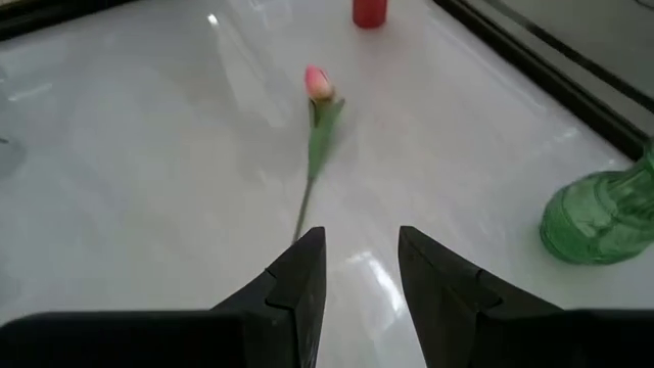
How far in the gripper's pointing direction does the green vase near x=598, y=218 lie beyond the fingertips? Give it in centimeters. 13.1 cm
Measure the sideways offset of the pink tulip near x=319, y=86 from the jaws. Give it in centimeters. 2.4 cm left
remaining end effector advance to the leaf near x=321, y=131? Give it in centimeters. 28.3 cm
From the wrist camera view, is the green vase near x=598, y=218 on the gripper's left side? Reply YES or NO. NO
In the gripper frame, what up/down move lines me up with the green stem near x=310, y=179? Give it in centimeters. 6.7 cm down
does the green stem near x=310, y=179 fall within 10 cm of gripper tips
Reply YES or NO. NO
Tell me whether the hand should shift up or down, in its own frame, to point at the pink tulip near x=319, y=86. up
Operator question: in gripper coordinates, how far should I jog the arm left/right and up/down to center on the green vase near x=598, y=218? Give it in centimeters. 19.5 cm right, 5.5 cm down
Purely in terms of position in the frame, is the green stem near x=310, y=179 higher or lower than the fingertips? higher
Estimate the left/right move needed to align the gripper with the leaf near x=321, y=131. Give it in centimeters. 2.1 cm left
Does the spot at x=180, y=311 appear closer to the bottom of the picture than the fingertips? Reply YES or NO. YES
